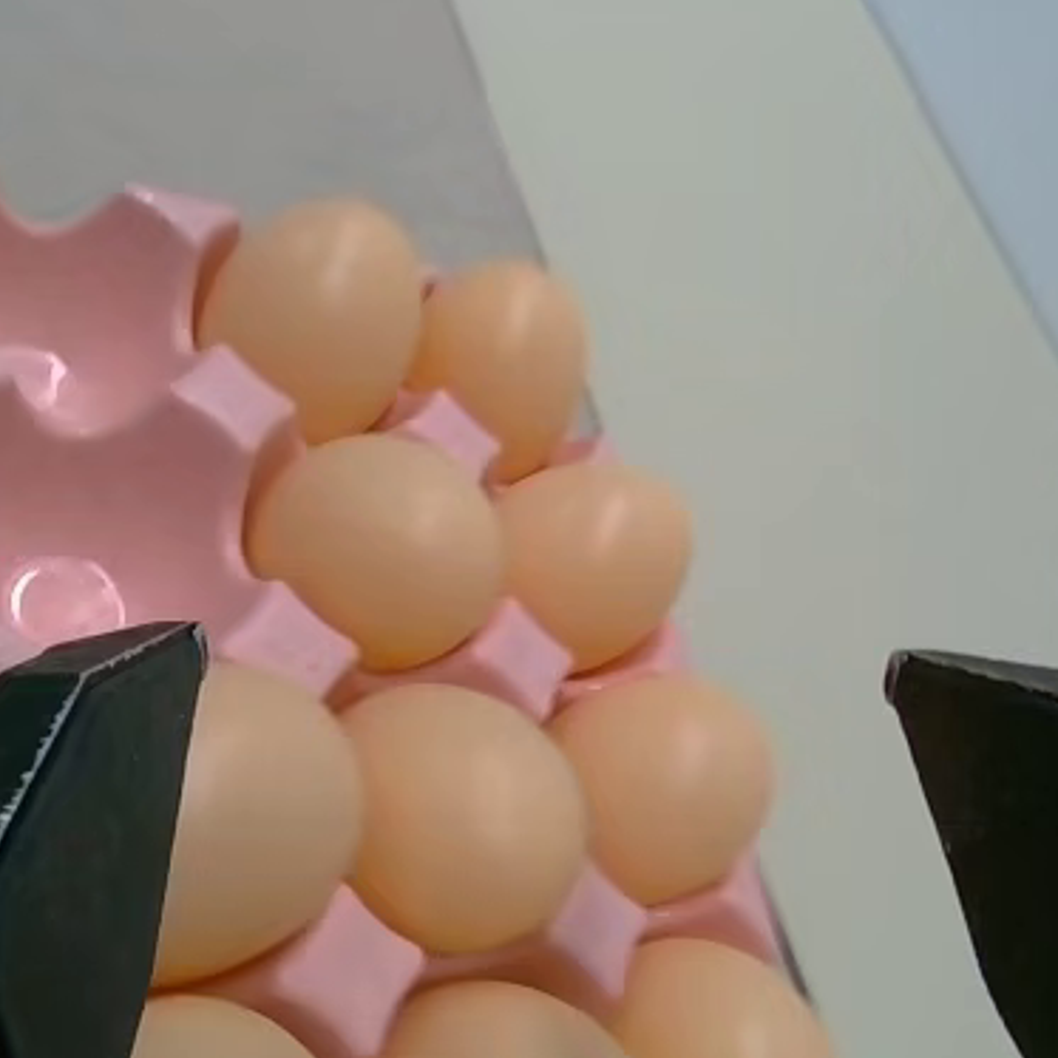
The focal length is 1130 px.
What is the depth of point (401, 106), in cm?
31.0
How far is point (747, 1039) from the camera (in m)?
0.169
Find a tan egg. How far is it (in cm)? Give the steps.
Position in the image: (477, 821)
Endpoints: (460, 690), (474, 948)
Size in the image = √((474 - 460)² + (948 - 690)²) = 258 px
Physical size ≈ 3.7 cm
Depth = focal length · physical size / size in the image = 1130 · 3.7 / 258 = 16.2 cm
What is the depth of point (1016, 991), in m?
0.084
